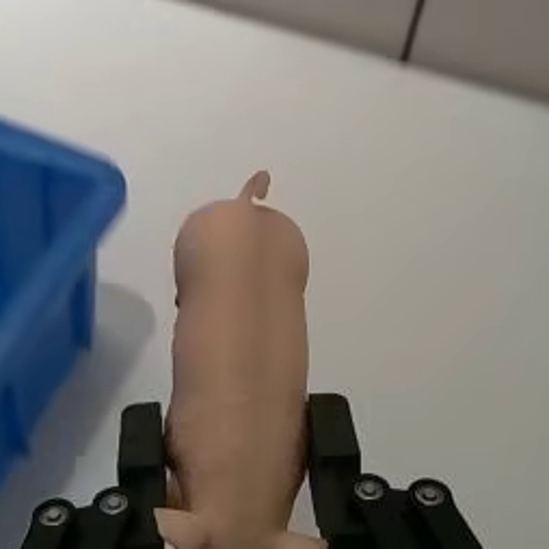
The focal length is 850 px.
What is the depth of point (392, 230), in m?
0.37
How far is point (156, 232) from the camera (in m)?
0.36
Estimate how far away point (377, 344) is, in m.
0.33
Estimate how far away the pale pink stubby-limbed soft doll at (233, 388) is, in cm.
16.9
